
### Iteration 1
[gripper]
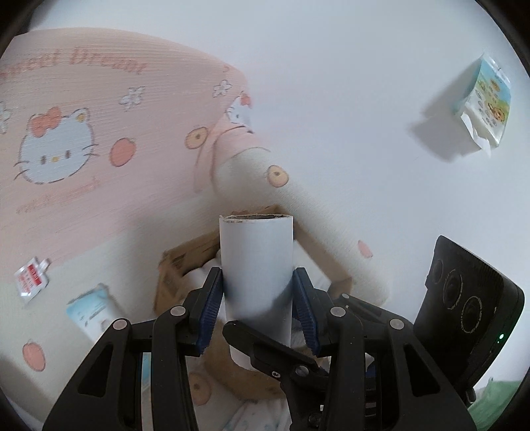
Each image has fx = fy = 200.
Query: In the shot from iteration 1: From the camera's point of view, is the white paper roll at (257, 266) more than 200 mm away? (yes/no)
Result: no

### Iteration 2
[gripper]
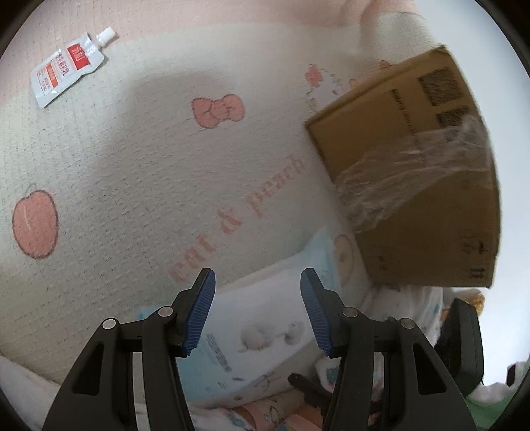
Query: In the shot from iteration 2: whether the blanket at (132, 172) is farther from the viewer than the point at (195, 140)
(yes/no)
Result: no
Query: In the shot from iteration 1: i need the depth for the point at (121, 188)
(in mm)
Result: 395

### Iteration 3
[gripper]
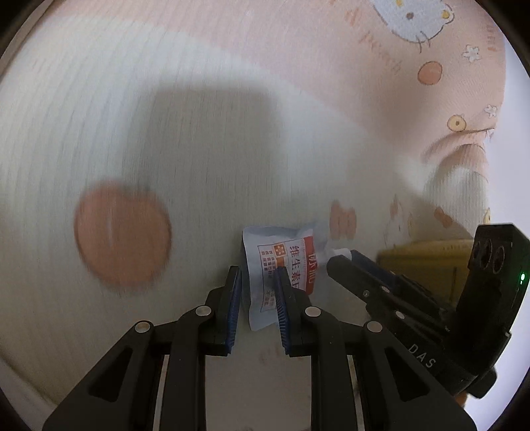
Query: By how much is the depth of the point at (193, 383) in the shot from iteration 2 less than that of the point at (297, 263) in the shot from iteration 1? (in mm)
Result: 276

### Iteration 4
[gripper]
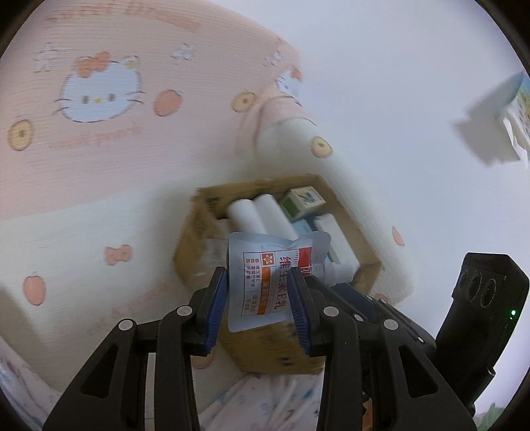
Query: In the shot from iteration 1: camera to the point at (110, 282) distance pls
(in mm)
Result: 312
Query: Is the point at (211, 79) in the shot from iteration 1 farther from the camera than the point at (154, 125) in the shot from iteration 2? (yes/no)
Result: yes
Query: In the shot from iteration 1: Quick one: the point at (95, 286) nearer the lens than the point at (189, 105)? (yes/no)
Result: yes
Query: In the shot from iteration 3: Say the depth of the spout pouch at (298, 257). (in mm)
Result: 141
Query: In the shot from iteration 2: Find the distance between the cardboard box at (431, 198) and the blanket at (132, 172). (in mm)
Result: 260
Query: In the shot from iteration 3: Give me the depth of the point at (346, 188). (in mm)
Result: 208
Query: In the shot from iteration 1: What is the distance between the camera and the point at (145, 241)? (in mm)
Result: 428
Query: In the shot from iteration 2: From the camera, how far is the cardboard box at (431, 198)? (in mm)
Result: 141
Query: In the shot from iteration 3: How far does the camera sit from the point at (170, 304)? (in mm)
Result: 101
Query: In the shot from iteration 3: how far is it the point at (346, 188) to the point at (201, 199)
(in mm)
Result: 159
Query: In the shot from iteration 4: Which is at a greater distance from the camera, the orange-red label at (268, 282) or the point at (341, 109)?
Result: point at (341, 109)
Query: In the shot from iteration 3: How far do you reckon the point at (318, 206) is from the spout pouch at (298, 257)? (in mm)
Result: 58
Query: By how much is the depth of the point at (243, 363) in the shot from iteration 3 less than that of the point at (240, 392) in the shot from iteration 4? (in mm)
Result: 124
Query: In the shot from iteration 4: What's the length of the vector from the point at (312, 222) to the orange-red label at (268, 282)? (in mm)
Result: 281
